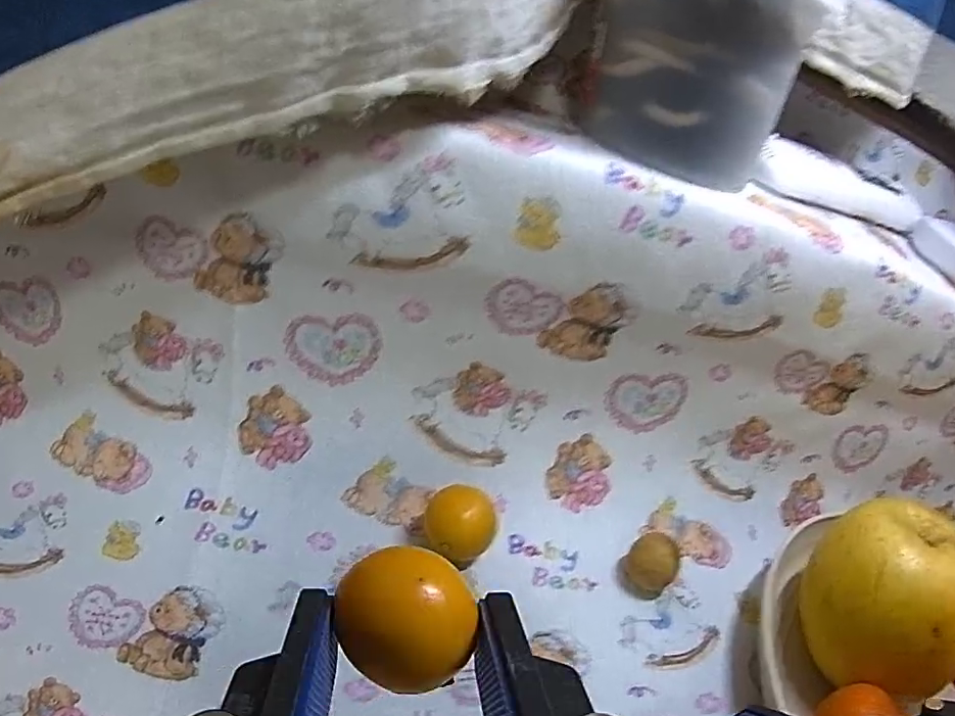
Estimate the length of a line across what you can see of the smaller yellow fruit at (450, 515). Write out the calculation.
Real size ≈ 2.9 cm
Edge pixels: (428, 501), (491, 543)
Apparent size = √((491 - 428)² + (543 - 501)²) = 76 px
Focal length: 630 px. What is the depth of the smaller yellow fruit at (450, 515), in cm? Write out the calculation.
Depth = focal length · real size / apparent size = 630 · 2.9 / 76 = 24.0 cm
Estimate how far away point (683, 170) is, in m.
0.20
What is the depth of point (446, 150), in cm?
18.8
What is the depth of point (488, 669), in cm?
10.3
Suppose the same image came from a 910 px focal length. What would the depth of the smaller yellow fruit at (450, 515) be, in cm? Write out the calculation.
Depth = focal length · real size / apparent size = 910 · 2.9 / 76 = 34.7 cm
